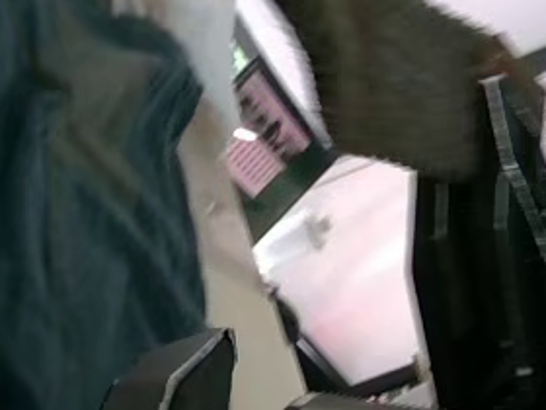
Input: Could you tell me how far apart the spot at column 459, row 116 and the spot at column 515, row 328 really are in millimeters? Use a full sentence.
Output: Going straight from the spot at column 459, row 116 to the spot at column 515, row 328 covers 45 mm.
Input: Could you tell me how far apart the spot at column 521, row 196 and the spot at column 145, row 272 really are in millimeters? Use a full sentence.
Output: Going straight from the spot at column 521, row 196 to the spot at column 145, row 272 covers 328 mm.
Input: Could you tell me how far apart the spot at column 82, row 24 and the spot at column 43, row 332 really are in millimeters? Use a full sentence.
Output: Going straight from the spot at column 82, row 24 to the spot at column 43, row 332 covers 277 mm.
Input: From the camera's viewpoint, is the spot at column 521, row 196 closer in than the spot at column 82, row 24? Reply YES or NO.
Output: YES
